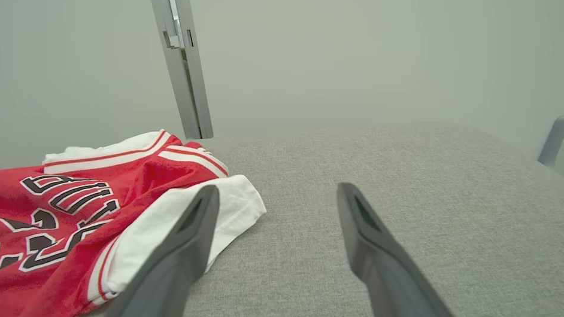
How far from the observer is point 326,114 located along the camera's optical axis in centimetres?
77.0

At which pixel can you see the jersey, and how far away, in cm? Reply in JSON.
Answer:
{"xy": [3, 235], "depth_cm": 24.5}

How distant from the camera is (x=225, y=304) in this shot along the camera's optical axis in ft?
0.680

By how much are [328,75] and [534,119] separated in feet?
1.874

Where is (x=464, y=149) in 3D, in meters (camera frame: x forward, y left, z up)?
(0.404, -0.242, 0.012)

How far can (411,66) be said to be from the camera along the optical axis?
0.725 metres

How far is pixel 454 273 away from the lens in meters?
0.228

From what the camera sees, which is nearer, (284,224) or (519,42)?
(284,224)

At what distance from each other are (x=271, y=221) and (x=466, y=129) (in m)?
0.365

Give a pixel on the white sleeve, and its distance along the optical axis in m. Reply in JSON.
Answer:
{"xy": [151, 228], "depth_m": 0.218}

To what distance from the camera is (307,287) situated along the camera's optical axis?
0.218 m

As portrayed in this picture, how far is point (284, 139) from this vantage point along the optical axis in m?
0.455

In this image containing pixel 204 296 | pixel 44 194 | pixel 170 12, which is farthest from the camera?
pixel 170 12

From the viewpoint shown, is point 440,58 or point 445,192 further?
point 440,58

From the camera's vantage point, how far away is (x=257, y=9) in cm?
64.6

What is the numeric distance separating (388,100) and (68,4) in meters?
0.763

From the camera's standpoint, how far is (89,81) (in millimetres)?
690

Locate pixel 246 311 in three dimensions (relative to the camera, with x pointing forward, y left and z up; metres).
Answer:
(0.202, 0.025, -0.108)

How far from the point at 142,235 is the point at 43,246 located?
0.116 m
